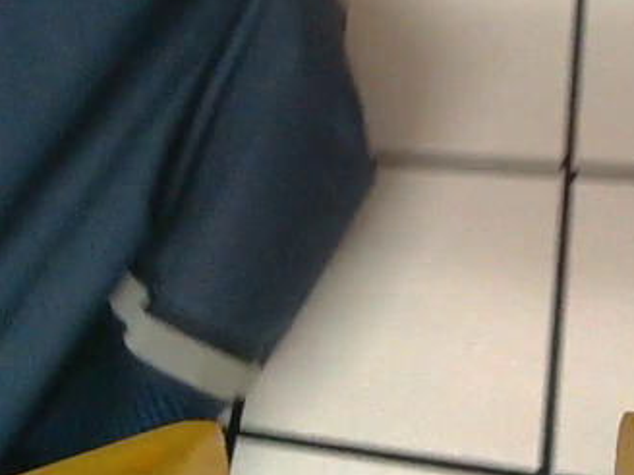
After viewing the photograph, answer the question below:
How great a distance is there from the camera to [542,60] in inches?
10.58

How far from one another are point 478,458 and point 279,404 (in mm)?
66

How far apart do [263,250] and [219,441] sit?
0.411ft

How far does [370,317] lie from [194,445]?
0.565ft

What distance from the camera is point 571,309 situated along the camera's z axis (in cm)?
23.7

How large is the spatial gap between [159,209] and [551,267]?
0.124m

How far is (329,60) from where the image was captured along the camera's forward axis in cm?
23.3

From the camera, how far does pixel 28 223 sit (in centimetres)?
22.5

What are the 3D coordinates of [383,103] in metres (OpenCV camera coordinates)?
(0.025, -0.050, 0.282)

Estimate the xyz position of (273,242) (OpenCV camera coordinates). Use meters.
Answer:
(-0.012, 0.001, 0.221)

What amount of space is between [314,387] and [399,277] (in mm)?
45

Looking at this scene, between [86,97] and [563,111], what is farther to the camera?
[563,111]

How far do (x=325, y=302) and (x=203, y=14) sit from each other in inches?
4.01

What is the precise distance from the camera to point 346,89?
238mm

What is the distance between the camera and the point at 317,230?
232 millimetres

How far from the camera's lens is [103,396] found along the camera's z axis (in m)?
0.223

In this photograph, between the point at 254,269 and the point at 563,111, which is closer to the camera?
the point at 254,269

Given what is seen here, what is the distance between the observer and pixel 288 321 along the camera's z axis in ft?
0.774

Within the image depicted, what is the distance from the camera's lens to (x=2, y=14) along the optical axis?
0.773 ft

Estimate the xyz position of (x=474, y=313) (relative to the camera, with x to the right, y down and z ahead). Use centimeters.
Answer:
(5.1, 2.5, 24.6)
